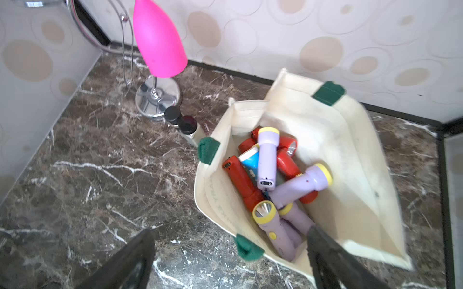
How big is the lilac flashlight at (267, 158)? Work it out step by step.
True span ~ 12.4 cm
Edges: (267, 190), (268, 127)
Apparent span = sqrt((268 - 267)**2 + (190 - 127)**2) = 63 px
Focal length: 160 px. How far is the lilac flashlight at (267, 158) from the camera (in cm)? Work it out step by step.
Distance = focal length * true span / apparent span = 160 * 12.4 / 63 = 31.5 cm
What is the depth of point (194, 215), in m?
0.415
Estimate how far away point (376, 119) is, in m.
0.474
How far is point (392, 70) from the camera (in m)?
0.405
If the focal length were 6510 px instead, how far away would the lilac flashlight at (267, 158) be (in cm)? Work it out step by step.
Distance = focal length * true span / apparent span = 6510 * 12.4 / 63 = 1281.3 cm
